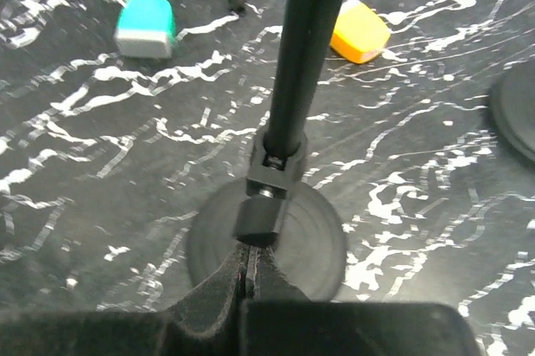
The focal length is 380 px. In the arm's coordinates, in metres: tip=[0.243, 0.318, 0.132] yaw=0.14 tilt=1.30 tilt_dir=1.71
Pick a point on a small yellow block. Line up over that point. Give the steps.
Small yellow block: at (360, 37)
Going straight down, the gripper lands at: (250, 248)
Error right in the picture ≈ 0.088 m
Error up in the picture ≈ 0.215 m
Picture right, in the arm's axes = (cos(yaw), sin(yaw)) = (cos(0.14), sin(0.14)) = (0.990, 0.140)
Picture up, in the arm's axes = (-sin(yaw), cos(yaw)) = (-0.140, 0.990)
Move = error right × picture right + error up × picture up = 0.088 × (0.990, 0.140) + 0.215 × (-0.140, 0.990) = (0.057, 0.225) m
New position = tip + move = (0.243, 0.318) + (0.057, 0.225) = (0.300, 0.543) m
Length of the move = √(0.057² + 0.225²) = 0.232 m
Lined up already (within 0.02 m)? 0.232 ≥ 0.02, so no
